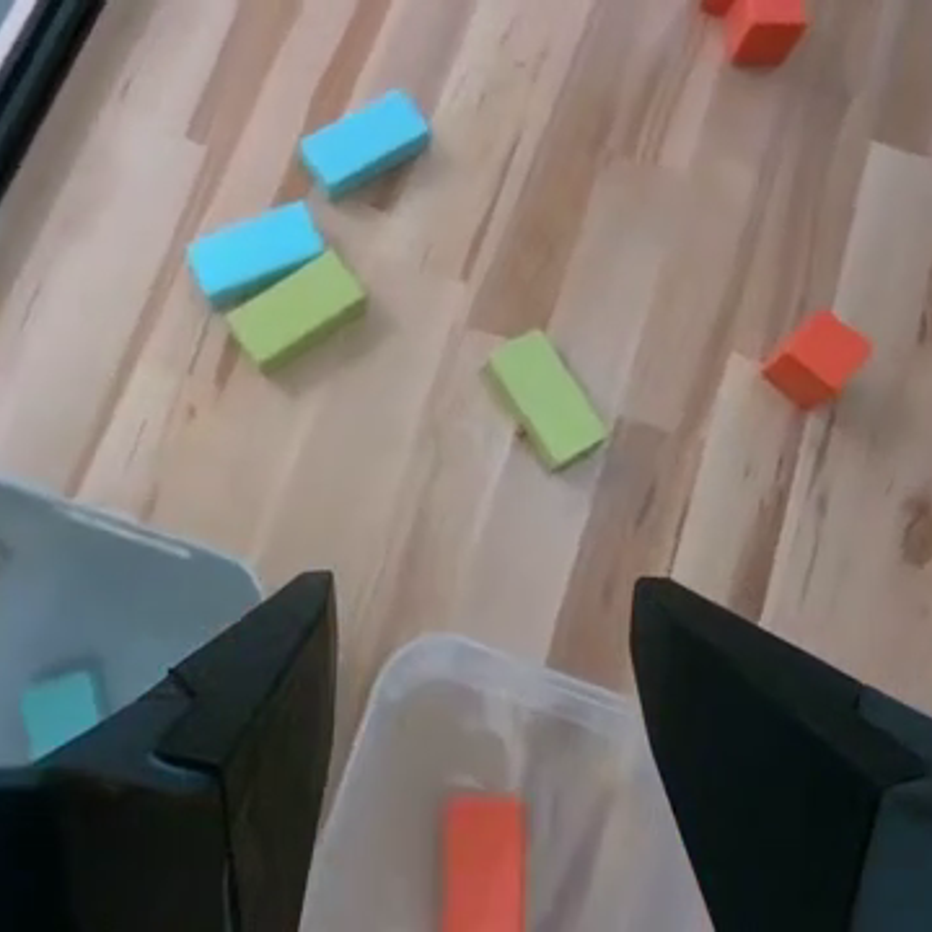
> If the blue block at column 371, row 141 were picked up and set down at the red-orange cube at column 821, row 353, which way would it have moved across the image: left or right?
Right
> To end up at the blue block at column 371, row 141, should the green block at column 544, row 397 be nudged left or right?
Left
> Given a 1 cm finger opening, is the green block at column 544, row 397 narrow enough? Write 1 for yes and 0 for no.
0
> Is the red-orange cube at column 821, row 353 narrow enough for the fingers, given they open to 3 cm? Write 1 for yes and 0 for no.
0
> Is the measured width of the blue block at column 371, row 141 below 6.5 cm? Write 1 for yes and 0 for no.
1
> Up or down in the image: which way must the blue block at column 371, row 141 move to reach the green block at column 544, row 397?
Down
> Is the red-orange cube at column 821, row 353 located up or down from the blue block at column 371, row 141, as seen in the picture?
Down
